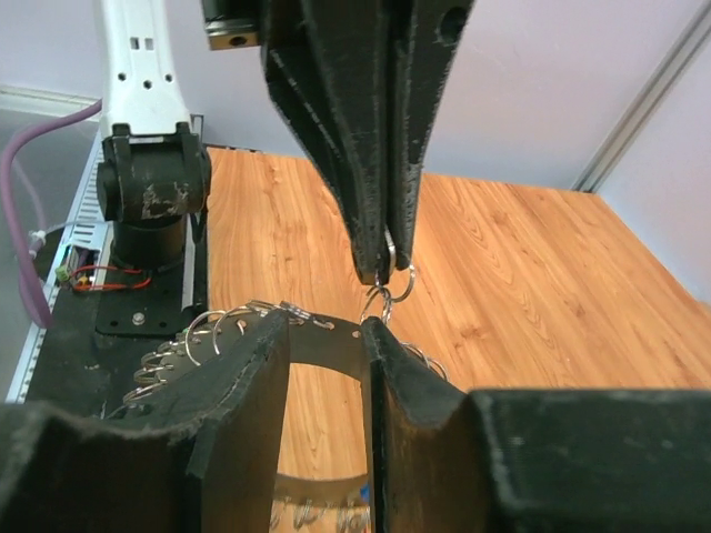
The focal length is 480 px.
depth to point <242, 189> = 60.4 cm
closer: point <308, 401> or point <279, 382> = point <279, 382>
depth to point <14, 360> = 36.3 cm
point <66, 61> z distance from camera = 60.2 cm
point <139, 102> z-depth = 36.0 cm
